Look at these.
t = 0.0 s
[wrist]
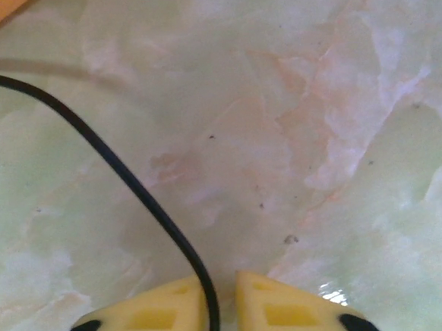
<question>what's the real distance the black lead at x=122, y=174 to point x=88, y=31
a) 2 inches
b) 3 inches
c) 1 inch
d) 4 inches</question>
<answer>a</answer>
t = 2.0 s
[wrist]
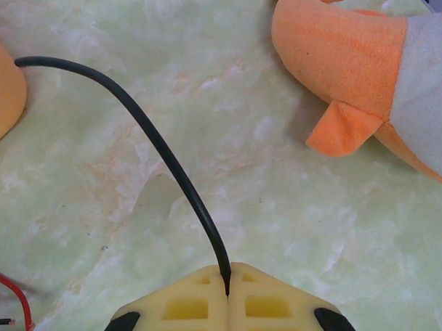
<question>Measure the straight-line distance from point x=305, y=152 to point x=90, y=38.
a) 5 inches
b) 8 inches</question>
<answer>b</answer>
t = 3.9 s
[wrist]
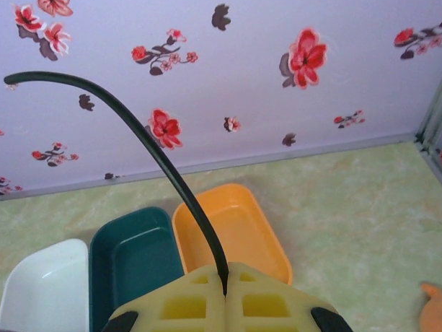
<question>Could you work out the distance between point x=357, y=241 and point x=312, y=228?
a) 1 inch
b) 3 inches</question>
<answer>b</answer>
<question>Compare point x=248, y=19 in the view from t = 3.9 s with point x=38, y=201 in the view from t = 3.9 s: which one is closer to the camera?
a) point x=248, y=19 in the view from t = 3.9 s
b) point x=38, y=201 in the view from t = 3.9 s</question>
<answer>a</answer>
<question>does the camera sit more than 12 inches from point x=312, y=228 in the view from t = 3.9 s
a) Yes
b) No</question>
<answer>a</answer>
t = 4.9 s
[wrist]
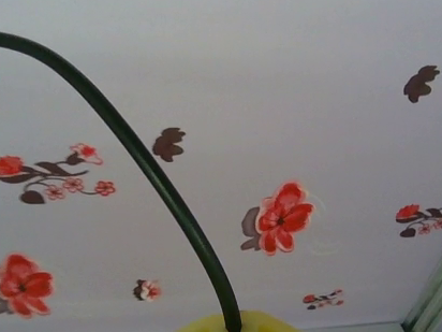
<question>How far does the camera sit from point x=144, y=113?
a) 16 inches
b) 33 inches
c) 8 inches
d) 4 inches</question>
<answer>a</answer>
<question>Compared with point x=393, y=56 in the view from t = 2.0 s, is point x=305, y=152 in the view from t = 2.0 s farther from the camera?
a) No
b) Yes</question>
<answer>b</answer>
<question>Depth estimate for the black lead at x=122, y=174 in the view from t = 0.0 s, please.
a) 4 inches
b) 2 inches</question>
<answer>a</answer>
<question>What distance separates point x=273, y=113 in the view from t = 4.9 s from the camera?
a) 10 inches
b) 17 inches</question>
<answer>b</answer>
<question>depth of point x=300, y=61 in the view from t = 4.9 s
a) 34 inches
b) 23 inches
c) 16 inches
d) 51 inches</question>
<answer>c</answer>
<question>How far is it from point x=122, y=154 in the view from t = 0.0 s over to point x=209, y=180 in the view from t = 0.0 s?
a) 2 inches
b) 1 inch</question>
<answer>b</answer>
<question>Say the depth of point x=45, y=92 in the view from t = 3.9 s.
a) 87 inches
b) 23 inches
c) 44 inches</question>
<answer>b</answer>
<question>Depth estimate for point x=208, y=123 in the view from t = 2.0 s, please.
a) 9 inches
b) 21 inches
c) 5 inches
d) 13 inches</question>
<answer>a</answer>
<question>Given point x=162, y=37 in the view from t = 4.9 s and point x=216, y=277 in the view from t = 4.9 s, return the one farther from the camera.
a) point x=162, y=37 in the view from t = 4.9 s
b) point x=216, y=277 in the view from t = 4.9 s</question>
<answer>a</answer>
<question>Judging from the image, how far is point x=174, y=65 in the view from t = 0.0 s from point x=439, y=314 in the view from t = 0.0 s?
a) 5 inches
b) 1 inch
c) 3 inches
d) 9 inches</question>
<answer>a</answer>
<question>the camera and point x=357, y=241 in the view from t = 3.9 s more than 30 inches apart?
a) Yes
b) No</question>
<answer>b</answer>
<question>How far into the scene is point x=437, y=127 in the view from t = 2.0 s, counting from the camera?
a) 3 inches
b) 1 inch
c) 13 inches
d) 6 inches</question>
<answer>d</answer>
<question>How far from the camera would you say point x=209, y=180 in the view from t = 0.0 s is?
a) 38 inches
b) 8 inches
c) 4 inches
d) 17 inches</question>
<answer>c</answer>
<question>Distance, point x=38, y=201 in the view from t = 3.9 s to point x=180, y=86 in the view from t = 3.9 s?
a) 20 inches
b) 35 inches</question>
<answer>a</answer>
